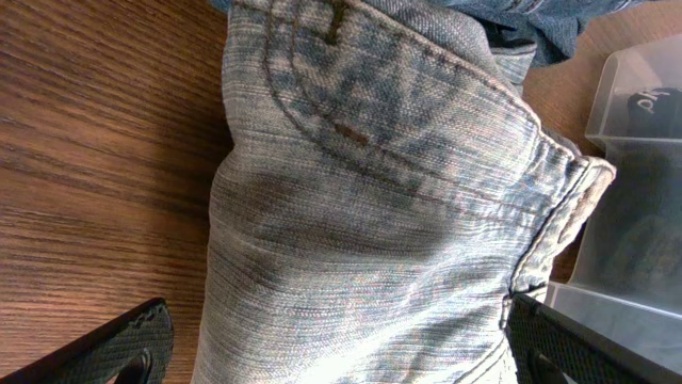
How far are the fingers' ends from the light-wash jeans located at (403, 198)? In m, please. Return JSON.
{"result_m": 0.037}
